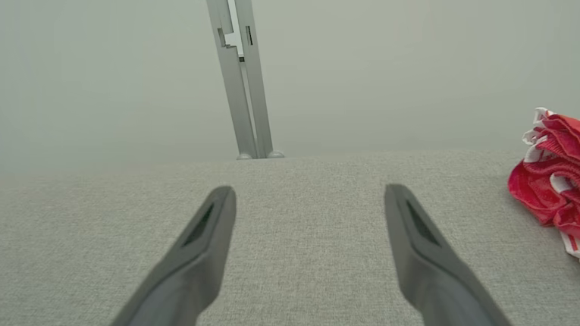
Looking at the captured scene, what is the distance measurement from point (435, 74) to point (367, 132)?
171 mm

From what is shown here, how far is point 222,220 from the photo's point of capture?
9.6 centimetres

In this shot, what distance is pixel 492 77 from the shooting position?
0.694 metres

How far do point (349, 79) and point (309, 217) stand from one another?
0.448 m

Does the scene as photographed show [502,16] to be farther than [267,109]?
No

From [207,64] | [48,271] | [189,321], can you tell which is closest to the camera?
[189,321]

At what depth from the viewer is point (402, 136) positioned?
30.34 inches

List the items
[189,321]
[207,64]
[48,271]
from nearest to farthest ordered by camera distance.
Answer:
[189,321] → [48,271] → [207,64]

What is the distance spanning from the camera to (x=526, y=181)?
1.125 ft

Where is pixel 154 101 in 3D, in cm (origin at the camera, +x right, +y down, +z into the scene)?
(-29.0, -13.0, 80.1)

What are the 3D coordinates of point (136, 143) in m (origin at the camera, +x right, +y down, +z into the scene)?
(-0.350, -0.044, 0.852)

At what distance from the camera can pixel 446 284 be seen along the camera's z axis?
0.077 metres

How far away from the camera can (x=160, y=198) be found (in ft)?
1.370

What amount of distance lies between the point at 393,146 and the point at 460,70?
0.192 metres

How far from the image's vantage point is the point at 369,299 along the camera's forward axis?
0.259 metres

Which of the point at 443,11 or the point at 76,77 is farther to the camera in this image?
the point at 76,77

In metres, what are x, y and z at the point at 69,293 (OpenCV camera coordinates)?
(-0.177, 0.104, 0.297)

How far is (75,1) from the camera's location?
0.723 m

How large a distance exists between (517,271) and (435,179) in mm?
142

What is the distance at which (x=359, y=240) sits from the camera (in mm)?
311

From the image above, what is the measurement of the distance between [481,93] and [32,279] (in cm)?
74.6

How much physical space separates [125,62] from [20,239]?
19.32 inches

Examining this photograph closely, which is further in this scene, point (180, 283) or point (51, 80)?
point (51, 80)
